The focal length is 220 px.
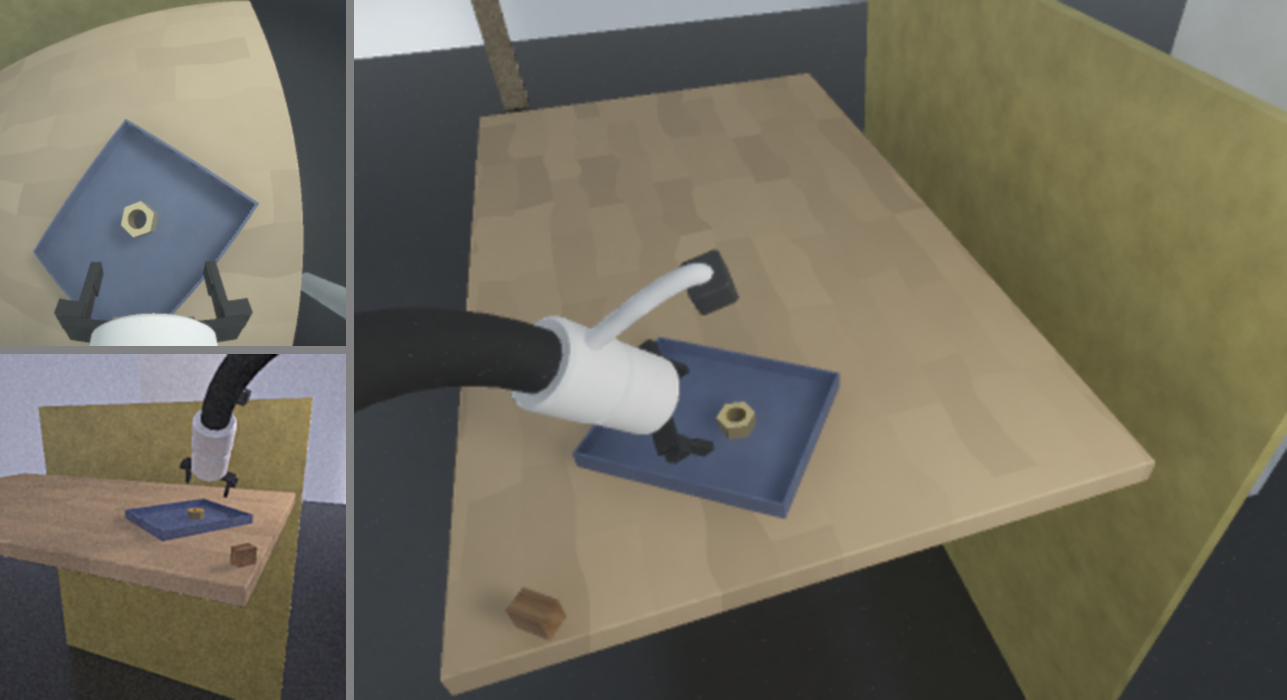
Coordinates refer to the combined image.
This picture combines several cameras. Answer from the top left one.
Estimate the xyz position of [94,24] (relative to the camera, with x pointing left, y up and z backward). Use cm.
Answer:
(19.9, 39.5, -47.7)

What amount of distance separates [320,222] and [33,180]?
1.225m

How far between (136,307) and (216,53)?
333mm

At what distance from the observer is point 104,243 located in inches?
9.29

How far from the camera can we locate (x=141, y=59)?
0.305m

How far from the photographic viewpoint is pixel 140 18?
33.9 cm

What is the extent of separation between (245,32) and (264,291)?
338mm

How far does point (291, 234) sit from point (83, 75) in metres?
0.371

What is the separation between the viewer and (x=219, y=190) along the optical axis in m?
0.225

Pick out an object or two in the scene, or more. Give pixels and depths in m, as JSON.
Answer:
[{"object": "tray", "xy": [151, 257], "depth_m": 0.221}, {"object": "nut", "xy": [131, 215], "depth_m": 0.228}]

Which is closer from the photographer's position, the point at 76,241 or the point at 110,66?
the point at 76,241

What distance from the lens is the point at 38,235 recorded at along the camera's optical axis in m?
0.262

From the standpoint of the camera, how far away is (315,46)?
125.1cm

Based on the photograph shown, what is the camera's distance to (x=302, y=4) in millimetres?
1383

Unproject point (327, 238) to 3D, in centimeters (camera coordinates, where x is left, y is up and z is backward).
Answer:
(-81.1, -33.9, -94.8)

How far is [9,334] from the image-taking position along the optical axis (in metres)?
0.226

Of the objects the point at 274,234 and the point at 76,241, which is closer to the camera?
the point at 274,234

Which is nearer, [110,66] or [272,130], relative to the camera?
[272,130]
